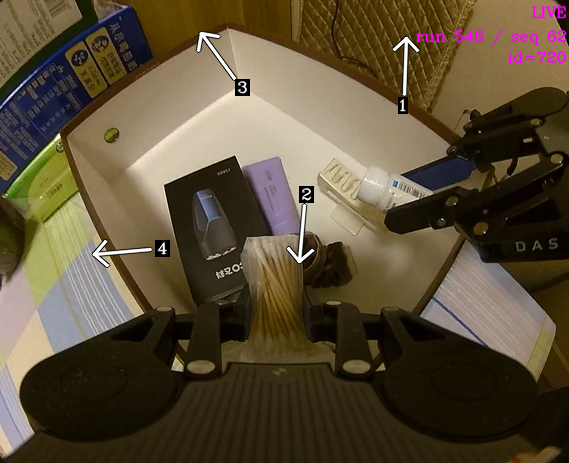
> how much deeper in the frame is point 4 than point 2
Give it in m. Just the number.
0.121
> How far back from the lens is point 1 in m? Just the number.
0.434
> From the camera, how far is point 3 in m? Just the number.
0.254
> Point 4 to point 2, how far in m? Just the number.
0.268
